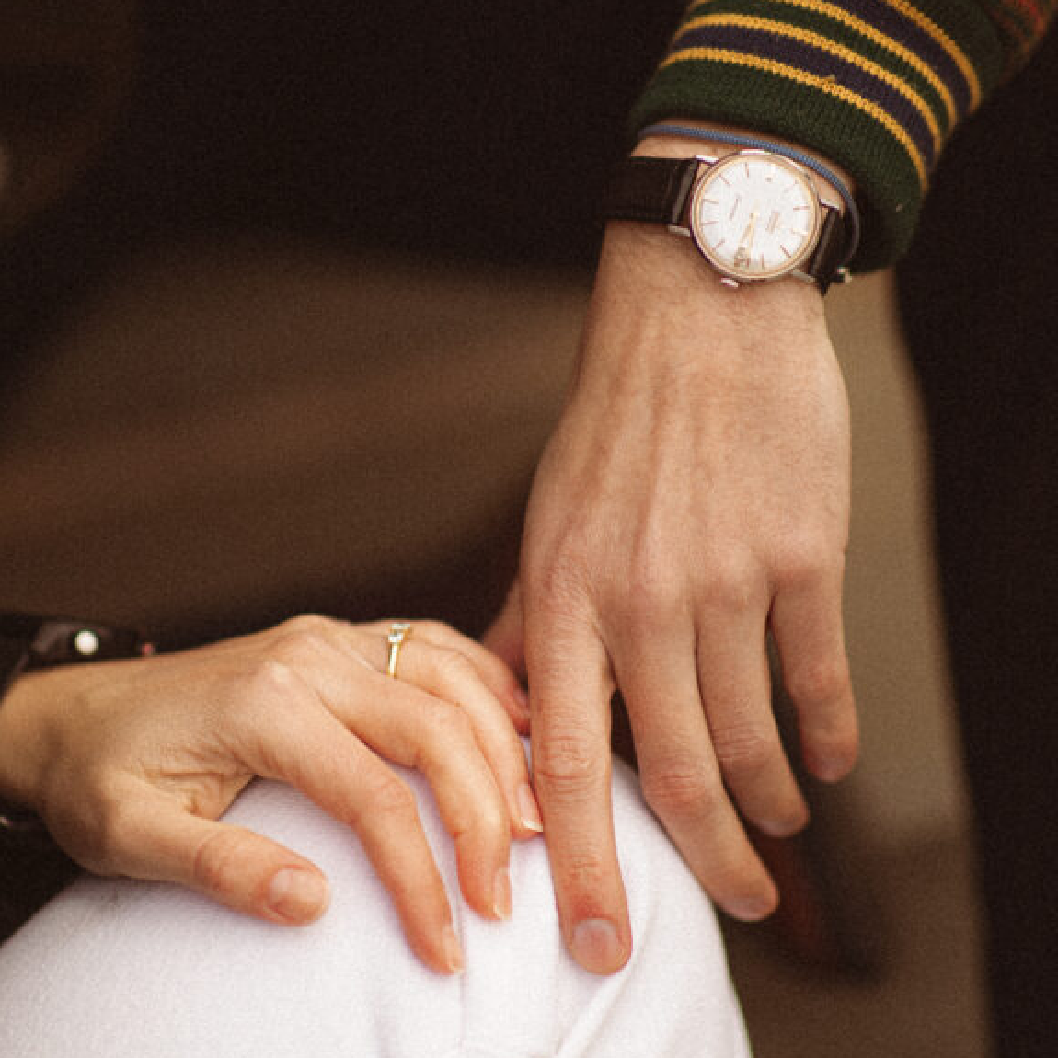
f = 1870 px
From where this photo was taken, how far away is the point at (x=678, y=315)? A rough figure will do.

Looks like 51 centimeters.

Find the distance between the wristwatch at (x=746, y=210) and the camera. A rough figure will do.

50 centimeters from the camera.

Estimate how far the white watch dial at (x=755, y=216) lies from the striped knit cuff at (x=832, y=61) in the physical scene. A rough figure will do.

Roughly 5 centimeters.

Judging from the image, how far is the wristwatch at (x=746, y=210) from the point at (x=589, y=554)? A rough figure will do.

It comes to 10 centimeters.

Find the distance between the striped knit cuff at (x=832, y=61) and the camera. A rough figure will do.

I'd say 50 centimeters.

Camera distance of the point at (x=589, y=554)? A rough figure will do.

That's 50 centimeters.

What's the depth to the white watch dial? A rough figure will do.

50 centimeters, roughly.

